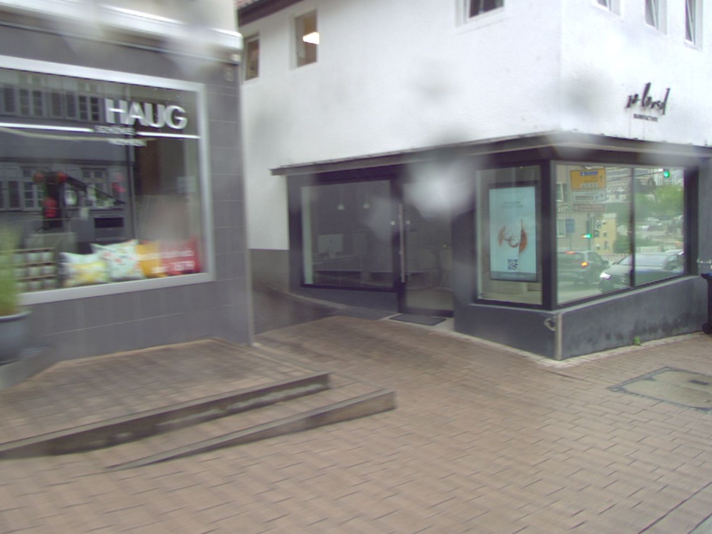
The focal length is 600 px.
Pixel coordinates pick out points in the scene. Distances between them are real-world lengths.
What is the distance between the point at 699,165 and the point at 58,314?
33.6 feet

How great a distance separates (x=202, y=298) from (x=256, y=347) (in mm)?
822

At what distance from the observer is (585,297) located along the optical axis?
8.10 m

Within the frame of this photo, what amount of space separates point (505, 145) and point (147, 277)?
4512mm

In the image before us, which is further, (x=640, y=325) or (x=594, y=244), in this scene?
(x=640, y=325)

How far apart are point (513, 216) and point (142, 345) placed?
7.73 meters

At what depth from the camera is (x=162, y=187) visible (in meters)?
7.96

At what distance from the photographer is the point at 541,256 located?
789cm

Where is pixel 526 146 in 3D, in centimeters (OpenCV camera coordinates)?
(211, -144, 756)

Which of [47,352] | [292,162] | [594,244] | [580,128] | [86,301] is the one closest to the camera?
[47,352]

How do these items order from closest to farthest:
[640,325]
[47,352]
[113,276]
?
1. [47,352]
2. [113,276]
3. [640,325]

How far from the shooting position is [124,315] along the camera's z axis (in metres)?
6.09

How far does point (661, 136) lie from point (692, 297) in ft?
9.41

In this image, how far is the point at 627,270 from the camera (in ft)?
30.2

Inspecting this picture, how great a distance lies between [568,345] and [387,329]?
238 centimetres

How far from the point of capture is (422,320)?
9.04 m

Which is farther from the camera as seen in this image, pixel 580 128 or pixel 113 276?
pixel 580 128

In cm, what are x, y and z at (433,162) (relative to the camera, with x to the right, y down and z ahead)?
(110, -144, 861)

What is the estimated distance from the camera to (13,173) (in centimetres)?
933

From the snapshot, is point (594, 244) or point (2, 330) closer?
point (2, 330)

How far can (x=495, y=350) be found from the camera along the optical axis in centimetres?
761

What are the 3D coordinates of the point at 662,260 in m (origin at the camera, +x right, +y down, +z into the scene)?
(5.03, -0.11, 10.12)

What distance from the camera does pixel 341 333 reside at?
827cm
